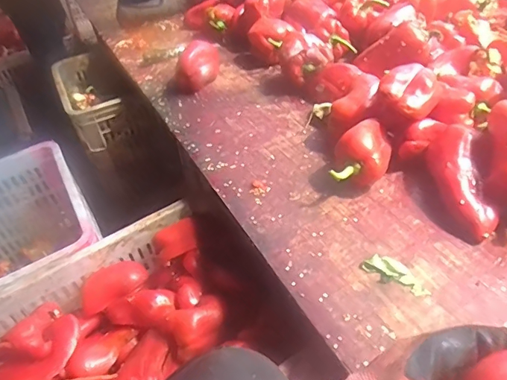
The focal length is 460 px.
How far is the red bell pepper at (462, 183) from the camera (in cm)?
59.6
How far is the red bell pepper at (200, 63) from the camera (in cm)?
93.7
